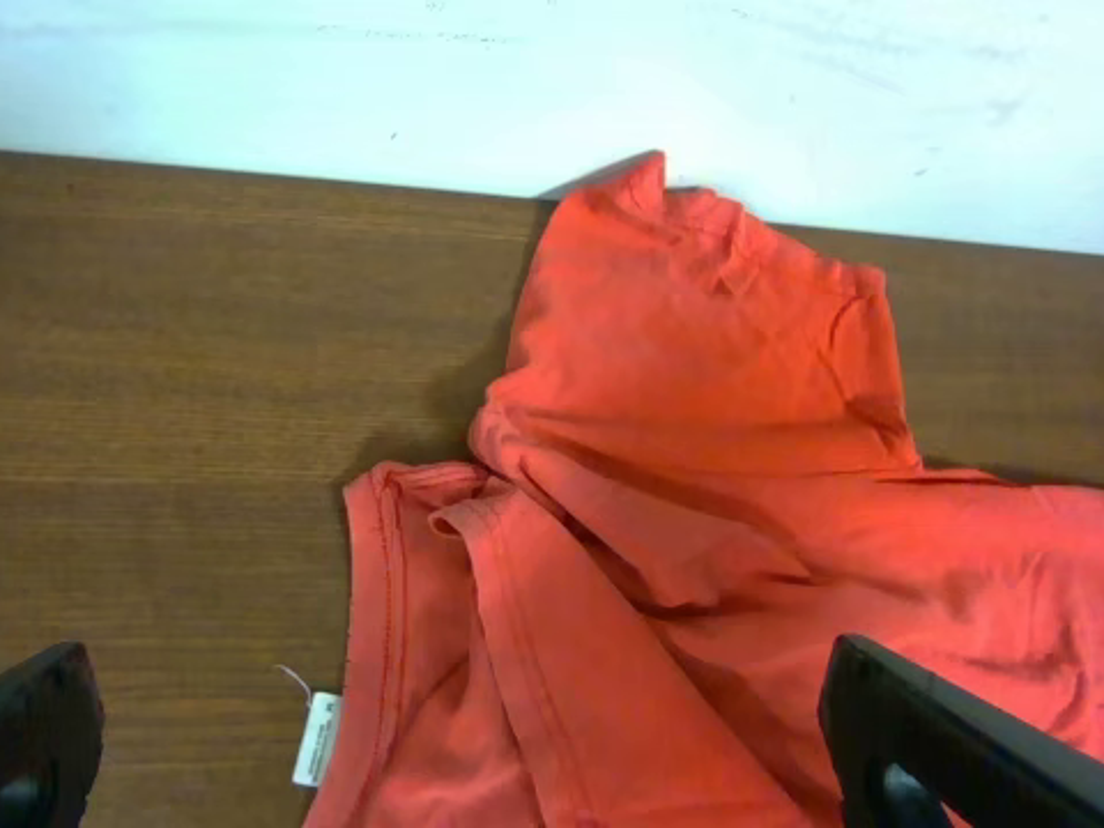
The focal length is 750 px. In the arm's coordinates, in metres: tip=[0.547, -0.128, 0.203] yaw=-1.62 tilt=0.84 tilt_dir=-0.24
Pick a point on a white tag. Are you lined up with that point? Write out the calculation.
White tag: pixel (313, 741)
Where the gripper would land if it went straight down: (351, 692)
Error right in the image: about -0.012 m
Error up in the image: about -0.017 m
Image right, in the arm's axes = (cos(yaw), sin(yaw)) = (cos(-1.62), sin(-1.62)) = (-0.049, -0.999)
Image up, in the arm's axes = (-sin(yaw), cos(yaw)) = (0.999, -0.049)
Move = error right * image right + error up * image up = -0.012 * (-0.049, -0.999) + (-0.017) * (0.999, -0.049) = (-0.016, 0.013) m
Goal = tip + move = (0.547, -0.128) + (-0.016, 0.013) = (0.531, -0.115) m
Length of the move = sqrt((-0.016)^2 + 0.013^2) = 0.021 m
Lined up (within 0.02 m)? 0.021 >= 0.02, so no
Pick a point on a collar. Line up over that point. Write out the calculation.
Collar: pixel (707, 231)
Where the gripper would land if it went straight down: (351, 692)
Error right in the image: about 0.159 m
Error up in the image: about 0.215 m
Image right, in the arm's axes = (cos(yaw), sin(yaw)) = (cos(-1.62), sin(-1.62)) = (-0.049, -0.999)
Image up, in the arm's axes = (-sin(yaw), cos(yaw)) = (0.999, -0.049)
Move = error right * image right + error up * image up = 0.159 * (-0.049, -0.999) + 0.215 * (0.999, -0.049) = (0.207, -0.169) m
Goal = tip + move = (0.547, -0.128) + (0.207, -0.169) = (0.754, -0.297) m
Length of the move = sqrt(0.207^2 + (-0.169)^2) = 0.267 m
Lined up before moving (within 0.02 m)? 0.267 >= 0.02, so no
